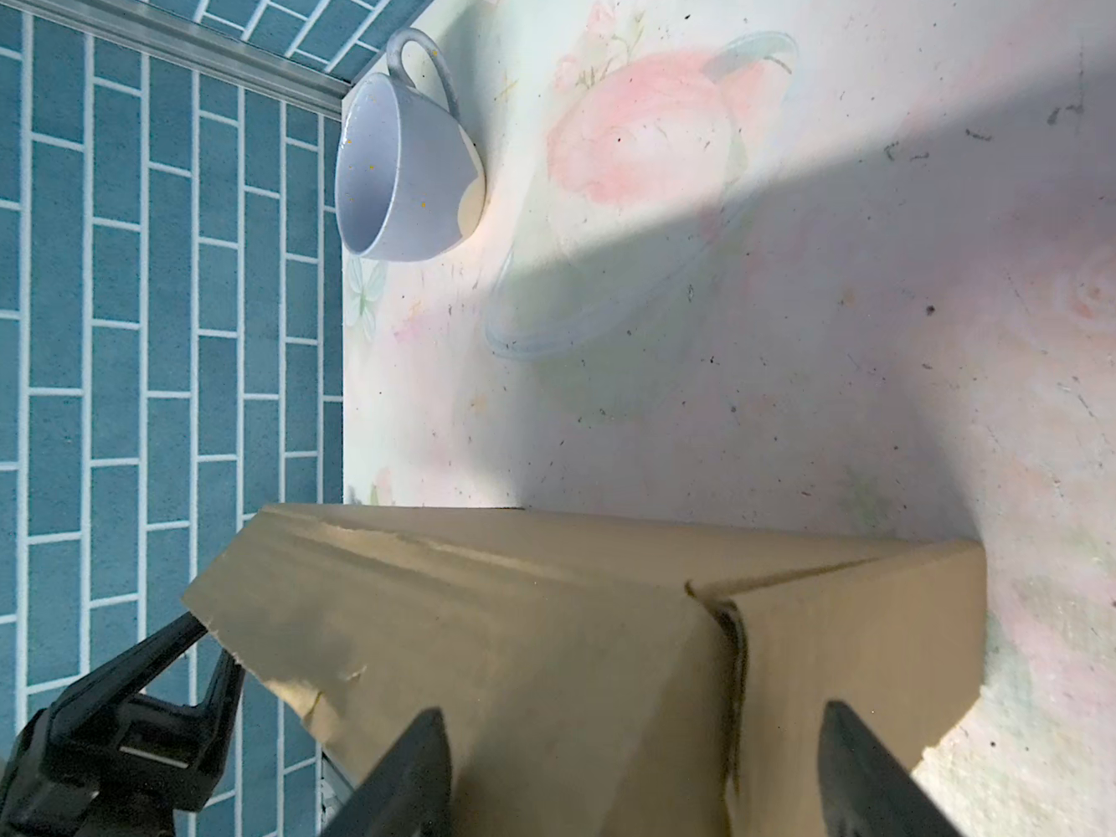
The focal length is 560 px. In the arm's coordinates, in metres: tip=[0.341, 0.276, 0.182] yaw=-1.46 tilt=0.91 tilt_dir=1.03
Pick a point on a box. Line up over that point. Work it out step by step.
Box: pixel (621, 793)
Spot straight below the gripper: (624, 727)
Error right in the picture ≈ 0.010 m
Error up in the picture ≈ -0.003 m
Picture right, in the arm's axes = (cos(yaw), sin(yaw)) = (cos(-1.46), sin(-1.46)) = (0.111, -0.994)
Picture up, in the arm's axes = (-sin(yaw), cos(yaw)) = (0.994, 0.111)
Move = error right × picture right + error up × picture up = 0.010 × (0.111, -0.994) + (-0.003) × (0.994, 0.111) = (-0.002, -0.010) m
Target = tip + move = (0.341, 0.276) + (-0.002, -0.010) = (0.339, 0.266) m
Length of the move = √((-0.002)² + (-0.010)²) = 0.010 m
Lined up before the move (within 0.02 m)? 0.010 < 0.02, so yes
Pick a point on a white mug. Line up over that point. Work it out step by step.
White mug: pixel (408, 172)
Spot straight below the gripper: (624, 727)
Error right in the picture ≈ -0.295 m
Error up in the picture ≈ 0.204 m
Picture right, in the arm's axes = (cos(yaw), sin(yaw)) = (cos(-1.46), sin(-1.46)) = (0.111, -0.994)
Picture up, in the arm's axes = (-sin(yaw), cos(yaw)) = (0.994, 0.111)
Move = error right × picture right + error up × picture up = -0.295 × (0.111, -0.994) + 0.204 × (0.994, 0.111) = (0.170, 0.316) m
Target = tip + move = (0.341, 0.276) + (0.170, 0.316) = (0.511, 0.592) m
Length of the move = √(0.170² + 0.316²) = 0.359 m
Lined up before the move (within 0.02 m)? 0.359 ≥ 0.02, so no
